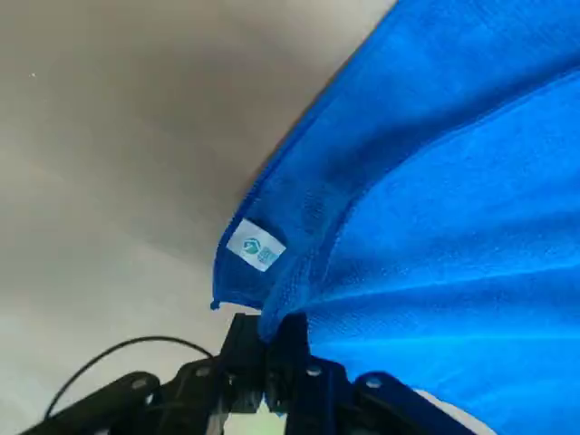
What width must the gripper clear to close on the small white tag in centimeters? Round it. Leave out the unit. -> 3
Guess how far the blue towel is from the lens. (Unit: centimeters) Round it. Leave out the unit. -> 19
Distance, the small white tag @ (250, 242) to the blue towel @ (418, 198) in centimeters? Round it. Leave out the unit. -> 10
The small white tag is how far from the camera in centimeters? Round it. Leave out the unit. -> 20
